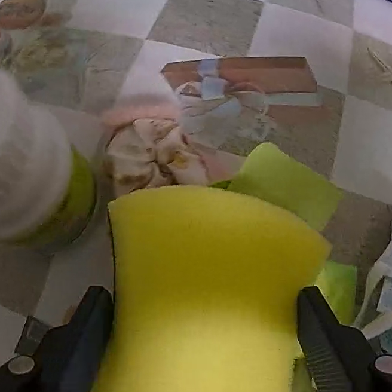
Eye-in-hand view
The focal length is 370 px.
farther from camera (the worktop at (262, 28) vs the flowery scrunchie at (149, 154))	worktop
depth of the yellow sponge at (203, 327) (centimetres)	9.9
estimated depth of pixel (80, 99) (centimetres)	21.0
